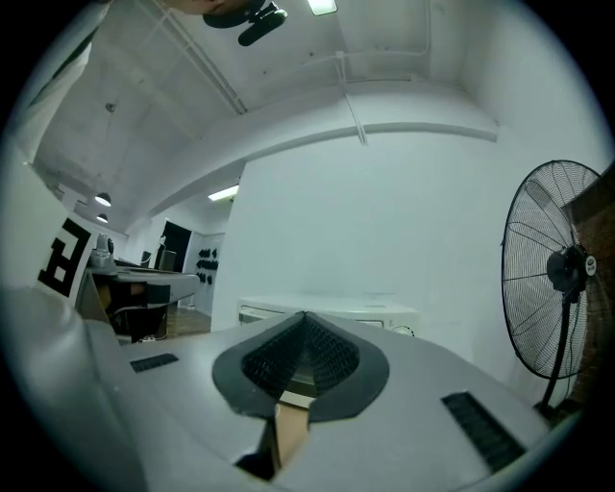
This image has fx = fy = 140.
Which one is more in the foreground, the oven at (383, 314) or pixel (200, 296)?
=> oven at (383, 314)
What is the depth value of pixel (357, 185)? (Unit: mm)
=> 771
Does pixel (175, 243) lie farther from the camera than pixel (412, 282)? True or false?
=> true
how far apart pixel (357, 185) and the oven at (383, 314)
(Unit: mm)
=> 714
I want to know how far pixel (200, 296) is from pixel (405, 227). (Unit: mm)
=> 4739
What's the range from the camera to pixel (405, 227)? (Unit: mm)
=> 632
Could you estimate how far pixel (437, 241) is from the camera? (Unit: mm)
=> 561
